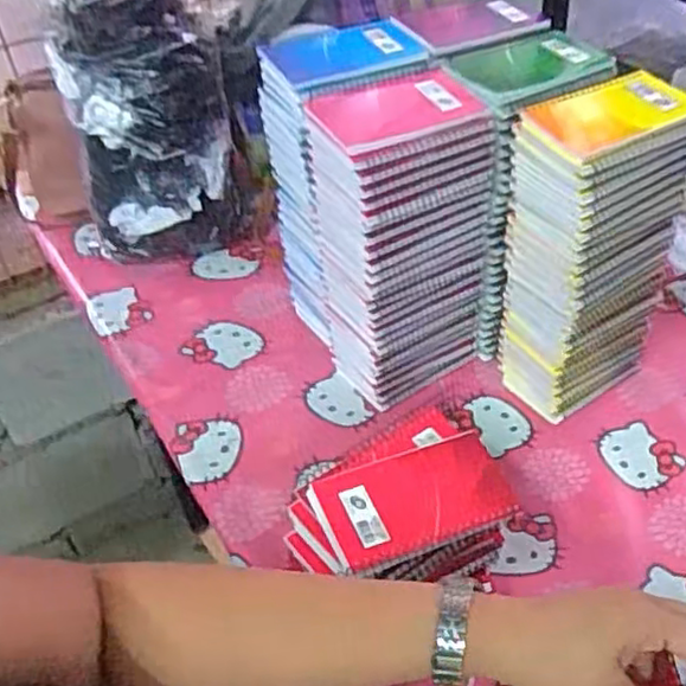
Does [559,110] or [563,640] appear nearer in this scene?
[563,640]

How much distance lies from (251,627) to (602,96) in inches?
20.70

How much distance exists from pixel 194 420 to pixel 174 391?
4.8 cm

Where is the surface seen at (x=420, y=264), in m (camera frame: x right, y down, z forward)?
(0.075, -0.064, 0.721)

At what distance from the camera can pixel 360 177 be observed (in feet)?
2.08

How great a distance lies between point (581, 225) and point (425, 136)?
14.3 centimetres

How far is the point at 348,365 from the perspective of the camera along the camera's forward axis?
0.83m

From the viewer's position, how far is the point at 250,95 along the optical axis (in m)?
1.05

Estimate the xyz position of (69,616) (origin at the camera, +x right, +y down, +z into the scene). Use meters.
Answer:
(-0.132, 0.137, 0.379)

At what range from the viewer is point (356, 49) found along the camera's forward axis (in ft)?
2.47

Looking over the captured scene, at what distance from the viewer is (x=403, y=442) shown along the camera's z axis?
57.3 centimetres

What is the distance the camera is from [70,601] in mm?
387

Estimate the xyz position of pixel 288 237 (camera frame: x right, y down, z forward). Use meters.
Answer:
(-0.050, -0.101, 0.849)

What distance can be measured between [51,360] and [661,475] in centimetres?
92.1

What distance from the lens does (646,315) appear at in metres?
0.78

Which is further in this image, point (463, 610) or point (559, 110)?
point (559, 110)

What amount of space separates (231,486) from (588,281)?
0.38 m

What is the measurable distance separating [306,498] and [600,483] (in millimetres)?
323

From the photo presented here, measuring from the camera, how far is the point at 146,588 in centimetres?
41.0

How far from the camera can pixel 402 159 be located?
642 millimetres
